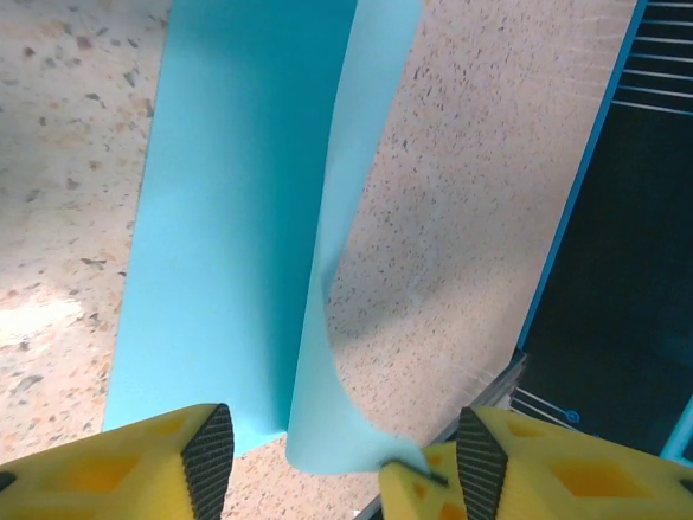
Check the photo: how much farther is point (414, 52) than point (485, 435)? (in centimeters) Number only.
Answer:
12.7
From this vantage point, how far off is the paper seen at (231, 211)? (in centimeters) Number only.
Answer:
15.4
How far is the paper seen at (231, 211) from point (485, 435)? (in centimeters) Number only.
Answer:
10.9
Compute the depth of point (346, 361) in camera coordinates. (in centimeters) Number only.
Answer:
25.7
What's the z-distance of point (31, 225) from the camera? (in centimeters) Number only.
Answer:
10.7
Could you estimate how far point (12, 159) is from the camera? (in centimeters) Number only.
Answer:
10.0
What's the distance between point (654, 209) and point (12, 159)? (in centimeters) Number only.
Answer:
65.2
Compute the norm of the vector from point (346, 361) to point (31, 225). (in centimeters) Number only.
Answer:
17.9
